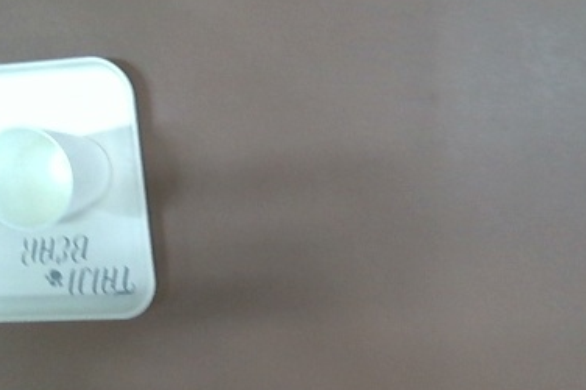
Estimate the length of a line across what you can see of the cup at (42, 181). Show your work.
Real size ~ 7.0 cm
Edge pixels: (42, 130), (42, 226)
Size in pixels = 226 - 130 = 96 px
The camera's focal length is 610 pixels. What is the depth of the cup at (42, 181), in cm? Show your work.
Depth = focal length * real size / size in pixels = 610 * 7.0 / 96 = 44.5 cm
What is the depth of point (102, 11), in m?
0.488
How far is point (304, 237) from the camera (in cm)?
50.2
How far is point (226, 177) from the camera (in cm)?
50.0
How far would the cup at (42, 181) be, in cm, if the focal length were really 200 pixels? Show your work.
Depth = focal length * real size / size in pixels = 200 * 7.0 / 96 = 14.6 cm
